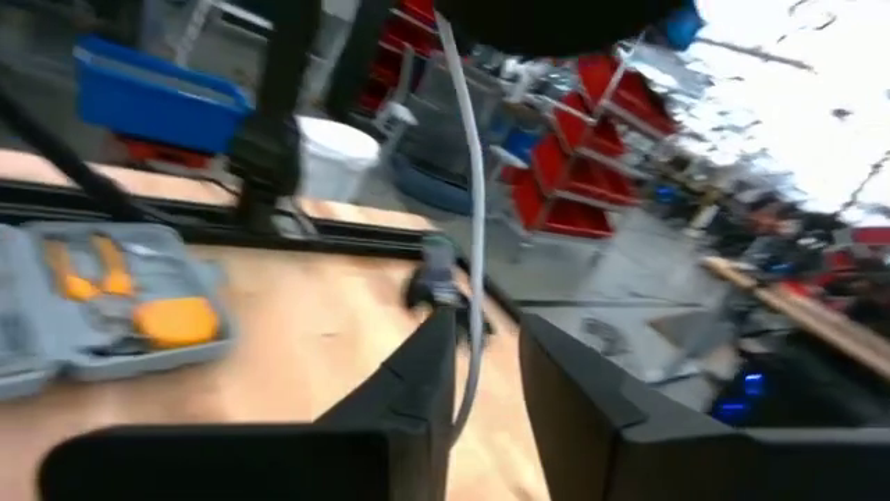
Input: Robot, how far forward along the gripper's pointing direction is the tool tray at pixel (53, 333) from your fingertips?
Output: ~7.6 in.
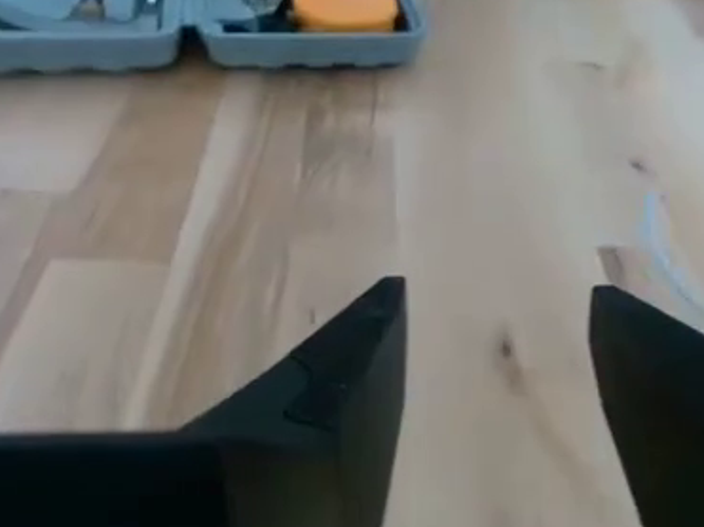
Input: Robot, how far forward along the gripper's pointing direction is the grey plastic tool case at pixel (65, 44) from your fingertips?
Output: ~7.8 in.
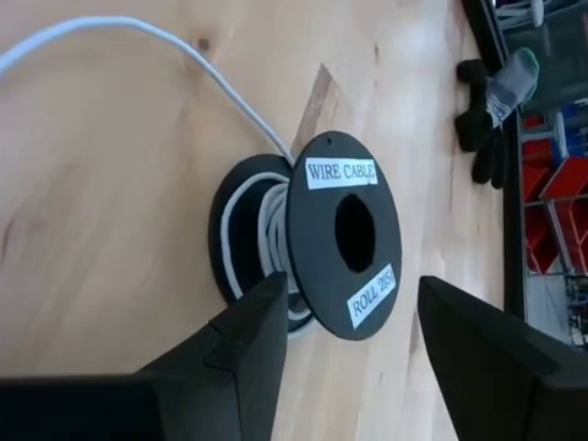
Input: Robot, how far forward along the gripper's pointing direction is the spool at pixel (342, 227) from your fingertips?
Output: ~0.8 in.
